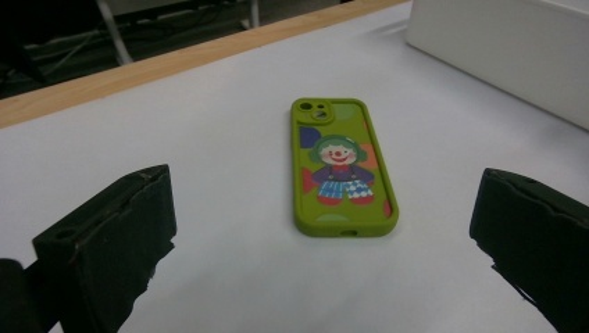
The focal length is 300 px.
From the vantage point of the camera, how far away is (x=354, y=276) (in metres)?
0.19

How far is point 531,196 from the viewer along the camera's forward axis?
0.204 ft

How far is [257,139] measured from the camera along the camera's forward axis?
279 millimetres

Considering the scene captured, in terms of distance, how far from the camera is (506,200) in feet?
0.22

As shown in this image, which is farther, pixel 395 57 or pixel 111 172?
pixel 395 57

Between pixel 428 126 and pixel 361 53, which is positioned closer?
pixel 428 126

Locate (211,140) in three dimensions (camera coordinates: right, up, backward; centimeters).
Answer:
(-7.6, 2.4, -27.7)

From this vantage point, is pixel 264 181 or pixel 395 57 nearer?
pixel 264 181

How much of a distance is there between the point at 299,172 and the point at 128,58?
1608mm

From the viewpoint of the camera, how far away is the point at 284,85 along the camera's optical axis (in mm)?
342

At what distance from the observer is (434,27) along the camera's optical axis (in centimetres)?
36.9

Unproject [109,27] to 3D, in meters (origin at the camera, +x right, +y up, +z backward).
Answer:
(-0.857, 0.647, -1.381)

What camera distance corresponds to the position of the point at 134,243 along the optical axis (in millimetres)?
71

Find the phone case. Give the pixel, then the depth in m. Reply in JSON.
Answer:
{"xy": [341, 167], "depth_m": 0.244}

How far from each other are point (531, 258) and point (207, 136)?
0.26m

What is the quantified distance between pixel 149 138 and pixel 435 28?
13.81 inches

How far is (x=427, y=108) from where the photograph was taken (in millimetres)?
318

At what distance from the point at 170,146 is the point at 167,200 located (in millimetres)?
206
